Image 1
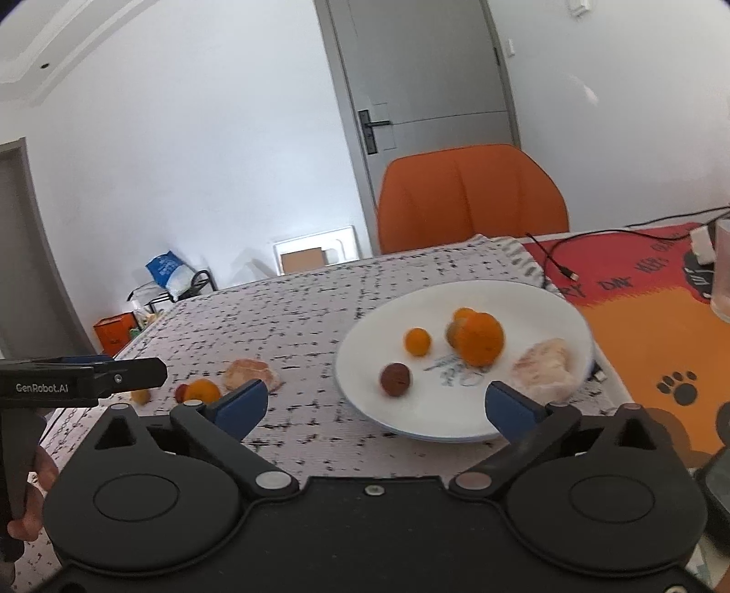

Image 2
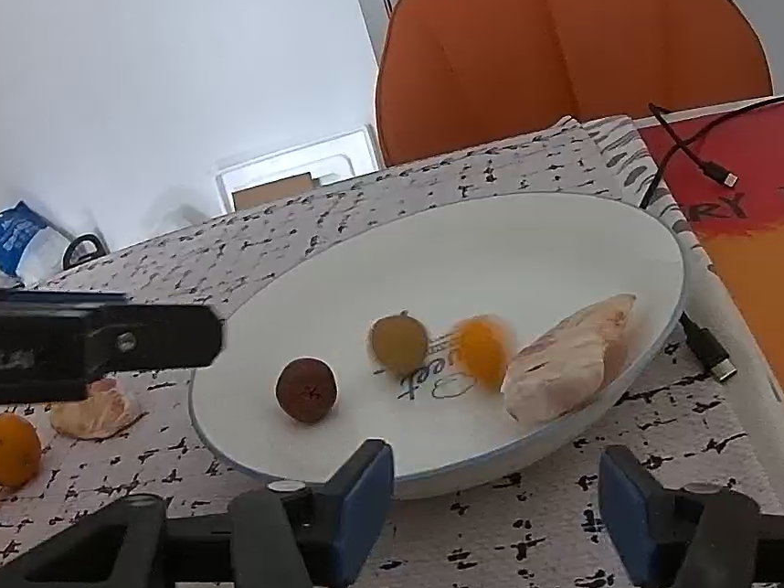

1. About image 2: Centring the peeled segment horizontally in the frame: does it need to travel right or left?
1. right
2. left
1
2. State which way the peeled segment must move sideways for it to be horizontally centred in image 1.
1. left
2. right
1
